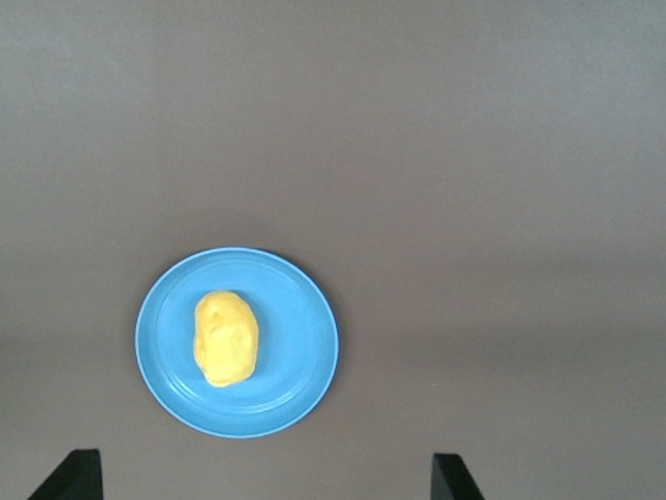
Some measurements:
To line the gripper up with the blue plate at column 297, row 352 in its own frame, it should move 0.3 cm right and 7.6 cm down.
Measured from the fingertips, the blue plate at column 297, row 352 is 39.7 cm away.
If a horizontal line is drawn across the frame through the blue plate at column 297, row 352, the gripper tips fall below it.
